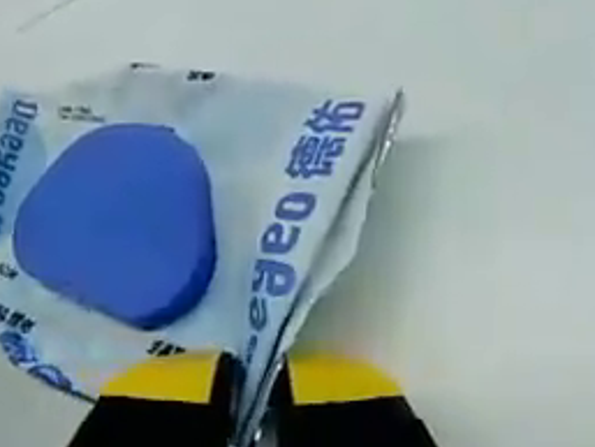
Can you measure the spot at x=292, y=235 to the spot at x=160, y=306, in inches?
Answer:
2.1 inches.
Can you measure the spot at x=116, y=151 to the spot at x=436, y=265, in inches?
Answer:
5.0 inches.
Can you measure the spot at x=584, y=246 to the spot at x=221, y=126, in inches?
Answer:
4.7 inches.
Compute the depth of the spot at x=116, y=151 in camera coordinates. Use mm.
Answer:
183 millimetres.
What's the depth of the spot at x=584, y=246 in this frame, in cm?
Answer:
11.6 centimetres.
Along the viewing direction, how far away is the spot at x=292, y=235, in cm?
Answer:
12.4 centimetres.
